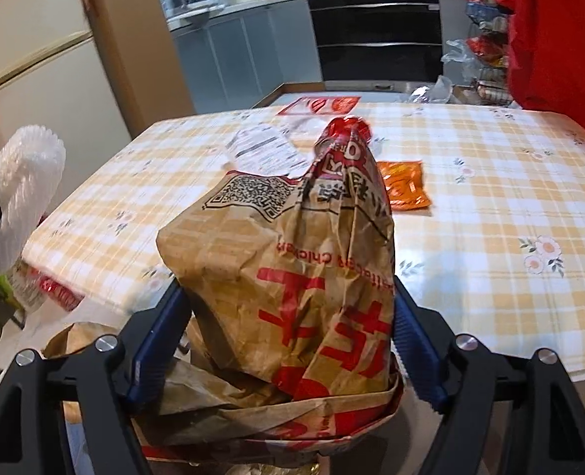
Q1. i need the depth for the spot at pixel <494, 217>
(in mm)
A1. 331 mm

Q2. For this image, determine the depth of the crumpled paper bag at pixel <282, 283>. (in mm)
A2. 95 mm

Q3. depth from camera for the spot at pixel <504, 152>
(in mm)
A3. 422 mm

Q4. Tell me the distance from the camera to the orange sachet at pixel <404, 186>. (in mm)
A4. 395 mm

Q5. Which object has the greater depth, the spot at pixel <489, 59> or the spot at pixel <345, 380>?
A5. The spot at pixel <489, 59>

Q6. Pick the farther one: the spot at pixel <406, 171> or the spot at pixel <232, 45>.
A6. The spot at pixel <232, 45>

